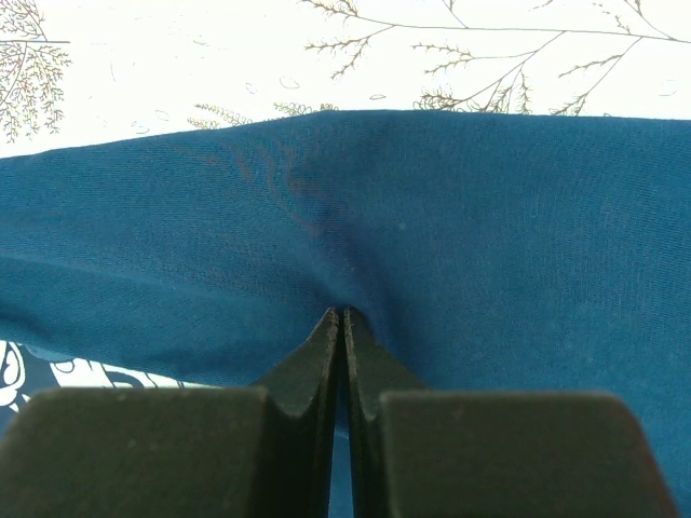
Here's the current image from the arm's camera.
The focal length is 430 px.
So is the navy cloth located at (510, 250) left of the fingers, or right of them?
Right.

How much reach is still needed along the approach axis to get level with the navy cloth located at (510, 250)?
7 millimeters.

